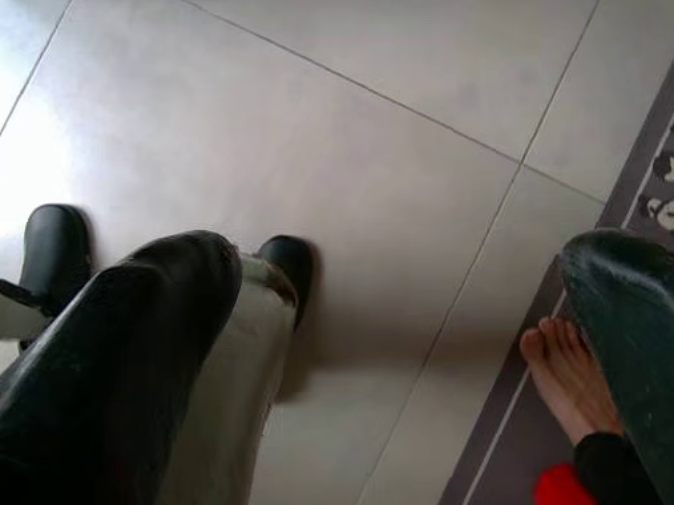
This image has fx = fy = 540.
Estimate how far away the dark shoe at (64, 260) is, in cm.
61.6
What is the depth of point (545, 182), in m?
0.636
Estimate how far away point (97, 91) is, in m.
0.653
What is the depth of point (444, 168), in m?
0.638
